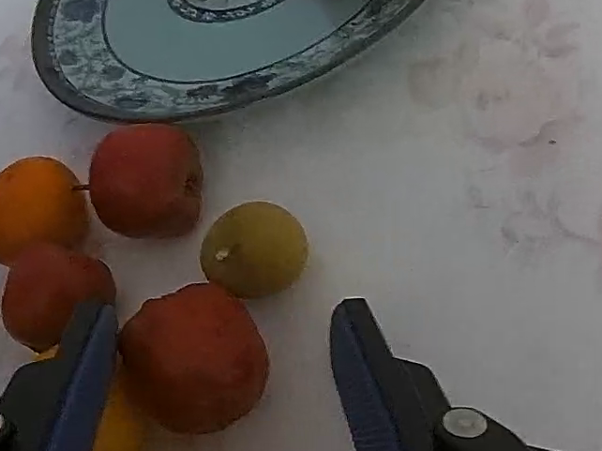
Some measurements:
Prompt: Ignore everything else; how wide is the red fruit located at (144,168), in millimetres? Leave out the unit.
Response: 30

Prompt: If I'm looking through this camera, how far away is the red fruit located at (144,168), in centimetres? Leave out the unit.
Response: 14.8

